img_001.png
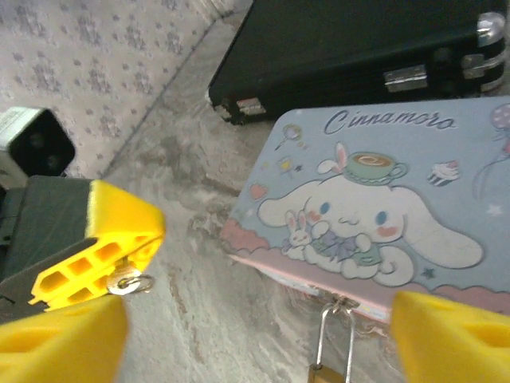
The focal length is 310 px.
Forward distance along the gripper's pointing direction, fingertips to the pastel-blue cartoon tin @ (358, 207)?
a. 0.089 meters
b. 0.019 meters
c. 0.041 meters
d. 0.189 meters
a
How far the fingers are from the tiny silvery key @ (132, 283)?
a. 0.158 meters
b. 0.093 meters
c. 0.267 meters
b
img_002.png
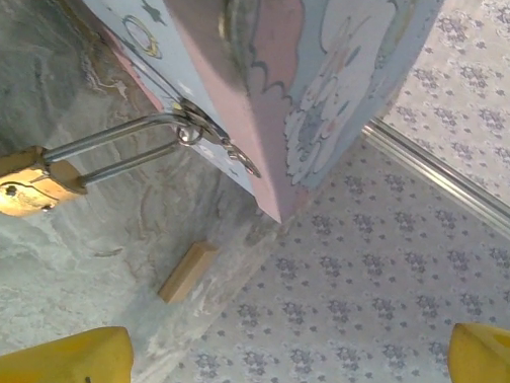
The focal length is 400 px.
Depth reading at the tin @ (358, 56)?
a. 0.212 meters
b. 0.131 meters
b
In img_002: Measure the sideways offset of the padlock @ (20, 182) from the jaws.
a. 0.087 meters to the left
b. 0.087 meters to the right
a
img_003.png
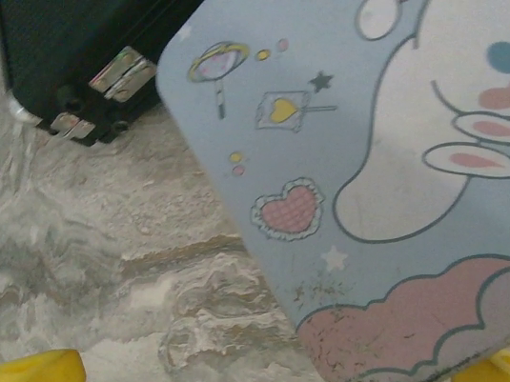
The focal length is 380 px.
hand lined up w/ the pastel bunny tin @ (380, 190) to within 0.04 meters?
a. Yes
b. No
b
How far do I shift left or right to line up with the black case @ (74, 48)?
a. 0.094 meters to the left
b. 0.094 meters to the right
a
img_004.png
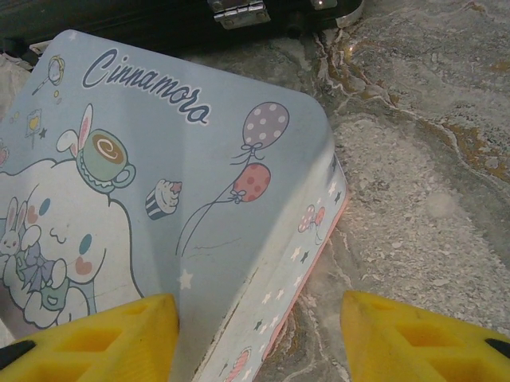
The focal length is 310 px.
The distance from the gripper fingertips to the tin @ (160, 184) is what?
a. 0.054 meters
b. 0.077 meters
a
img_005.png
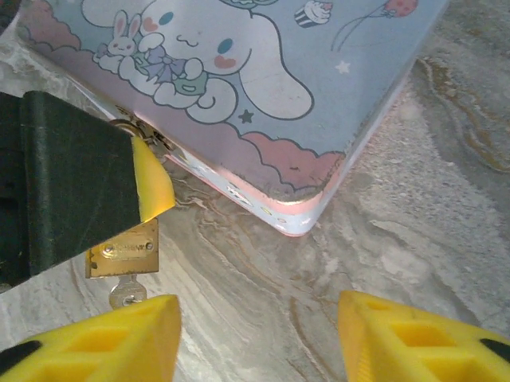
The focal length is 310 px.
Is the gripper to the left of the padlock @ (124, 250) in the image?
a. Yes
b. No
b
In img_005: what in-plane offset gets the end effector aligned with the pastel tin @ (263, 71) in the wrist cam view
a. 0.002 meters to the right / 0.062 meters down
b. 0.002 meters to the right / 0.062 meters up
b
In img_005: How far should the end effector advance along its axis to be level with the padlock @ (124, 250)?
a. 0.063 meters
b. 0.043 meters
b
